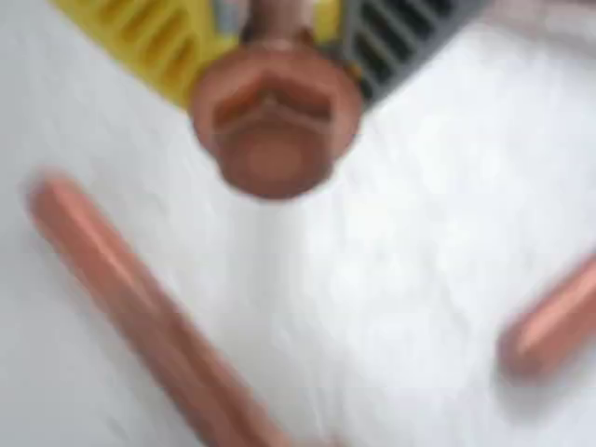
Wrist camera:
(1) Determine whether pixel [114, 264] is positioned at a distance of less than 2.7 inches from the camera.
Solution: no
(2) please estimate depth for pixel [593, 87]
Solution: It's 13.6 centimeters away.
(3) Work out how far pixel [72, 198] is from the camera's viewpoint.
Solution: The depth is 14.8 centimeters.
